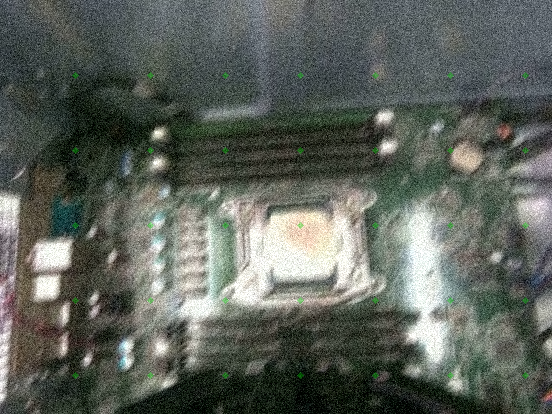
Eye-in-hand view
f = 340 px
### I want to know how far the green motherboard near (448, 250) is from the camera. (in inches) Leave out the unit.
8.7

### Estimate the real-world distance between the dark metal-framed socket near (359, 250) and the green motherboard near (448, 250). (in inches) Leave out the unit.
2.3

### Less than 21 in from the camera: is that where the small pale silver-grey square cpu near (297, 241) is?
Yes

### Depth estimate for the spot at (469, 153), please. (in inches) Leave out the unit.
8.9

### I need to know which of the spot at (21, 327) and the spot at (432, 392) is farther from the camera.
spot at (21, 327)

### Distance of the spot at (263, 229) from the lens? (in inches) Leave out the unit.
8.8

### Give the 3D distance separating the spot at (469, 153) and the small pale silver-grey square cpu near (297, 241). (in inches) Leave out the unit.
5.1

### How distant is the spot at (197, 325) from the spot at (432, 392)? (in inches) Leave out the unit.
6.1

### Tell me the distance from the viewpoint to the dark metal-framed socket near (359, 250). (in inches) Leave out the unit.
8.6

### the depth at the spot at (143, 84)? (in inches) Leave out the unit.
8.0

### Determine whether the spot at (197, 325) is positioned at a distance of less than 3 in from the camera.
No

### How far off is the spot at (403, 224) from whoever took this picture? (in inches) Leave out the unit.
8.9

